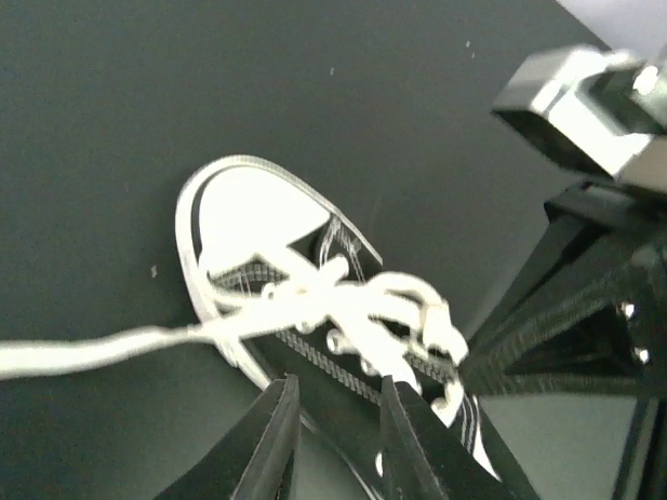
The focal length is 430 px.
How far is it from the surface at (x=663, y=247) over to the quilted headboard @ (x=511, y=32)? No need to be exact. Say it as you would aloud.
quilted headboard not visible
